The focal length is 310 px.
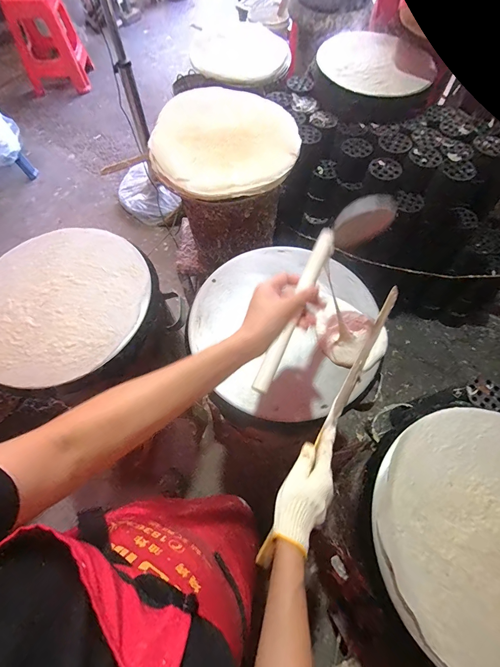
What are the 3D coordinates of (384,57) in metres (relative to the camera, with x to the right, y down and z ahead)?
(0.462, -0.945, 1.074)

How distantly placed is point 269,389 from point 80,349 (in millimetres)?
369

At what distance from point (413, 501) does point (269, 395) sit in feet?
0.900

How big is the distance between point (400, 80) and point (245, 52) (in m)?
0.732

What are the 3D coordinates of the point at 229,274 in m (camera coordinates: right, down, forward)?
(-0.044, -0.126, 0.673)

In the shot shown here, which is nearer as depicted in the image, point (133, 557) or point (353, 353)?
point (133, 557)

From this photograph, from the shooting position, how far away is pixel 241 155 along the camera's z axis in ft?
2.673

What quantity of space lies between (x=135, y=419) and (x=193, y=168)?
680 mm

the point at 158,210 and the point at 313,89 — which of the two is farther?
the point at 158,210

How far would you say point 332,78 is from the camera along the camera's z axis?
103.8cm

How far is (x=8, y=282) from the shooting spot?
674 mm

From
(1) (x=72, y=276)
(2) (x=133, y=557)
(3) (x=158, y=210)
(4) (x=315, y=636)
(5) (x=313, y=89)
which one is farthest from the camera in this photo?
(3) (x=158, y=210)

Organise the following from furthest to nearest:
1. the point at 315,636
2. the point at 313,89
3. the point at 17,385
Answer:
the point at 313,89
the point at 315,636
the point at 17,385

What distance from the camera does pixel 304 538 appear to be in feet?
1.334

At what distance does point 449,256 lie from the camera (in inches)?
46.42

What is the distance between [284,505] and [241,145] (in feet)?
2.723

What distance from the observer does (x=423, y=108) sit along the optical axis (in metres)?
1.081

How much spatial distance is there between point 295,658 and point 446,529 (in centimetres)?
28.4

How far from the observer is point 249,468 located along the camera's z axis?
127.1 centimetres

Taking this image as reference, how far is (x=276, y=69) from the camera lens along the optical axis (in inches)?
49.49

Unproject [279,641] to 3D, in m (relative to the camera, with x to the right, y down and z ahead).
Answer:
(0.032, 0.332, 0.337)

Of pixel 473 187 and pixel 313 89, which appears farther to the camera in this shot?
pixel 313 89

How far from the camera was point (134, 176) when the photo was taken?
1.851m
